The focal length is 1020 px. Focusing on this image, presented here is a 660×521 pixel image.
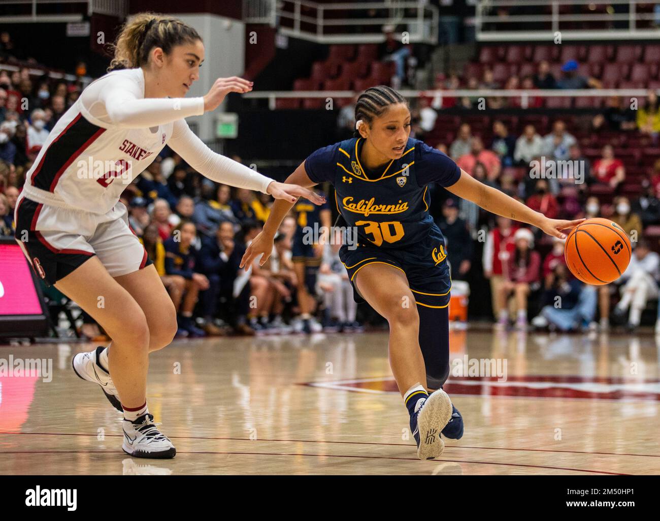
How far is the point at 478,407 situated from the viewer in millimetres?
6457

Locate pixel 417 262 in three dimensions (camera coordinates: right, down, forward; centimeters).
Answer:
(43, 1, 505)

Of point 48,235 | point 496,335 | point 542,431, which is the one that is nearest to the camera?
point 48,235

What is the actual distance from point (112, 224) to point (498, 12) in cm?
2045

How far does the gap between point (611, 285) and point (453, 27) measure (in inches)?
423

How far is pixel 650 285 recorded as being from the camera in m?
15.5

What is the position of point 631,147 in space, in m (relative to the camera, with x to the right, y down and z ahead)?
(5.60, -2.09, 18.88)

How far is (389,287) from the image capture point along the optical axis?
15.7 feet

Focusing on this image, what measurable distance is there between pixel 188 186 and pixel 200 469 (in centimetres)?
1110

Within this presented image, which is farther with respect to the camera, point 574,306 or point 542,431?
point 574,306

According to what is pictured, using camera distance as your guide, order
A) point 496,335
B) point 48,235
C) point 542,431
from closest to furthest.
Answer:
point 48,235
point 542,431
point 496,335

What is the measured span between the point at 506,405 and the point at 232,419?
6.30ft

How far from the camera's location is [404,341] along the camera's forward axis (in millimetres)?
4688

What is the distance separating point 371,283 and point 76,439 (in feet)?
5.27

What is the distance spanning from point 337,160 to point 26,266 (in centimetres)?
523

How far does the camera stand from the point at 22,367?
8211 mm

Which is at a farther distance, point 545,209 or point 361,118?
point 545,209

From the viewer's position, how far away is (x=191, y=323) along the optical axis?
12562mm

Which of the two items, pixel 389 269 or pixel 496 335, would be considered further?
pixel 496 335

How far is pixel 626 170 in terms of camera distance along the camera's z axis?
18469 millimetres

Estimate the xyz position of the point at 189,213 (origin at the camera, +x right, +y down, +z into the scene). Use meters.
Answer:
(-1.79, -0.60, 12.96)

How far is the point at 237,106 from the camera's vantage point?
20.6 meters

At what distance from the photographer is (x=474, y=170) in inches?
637
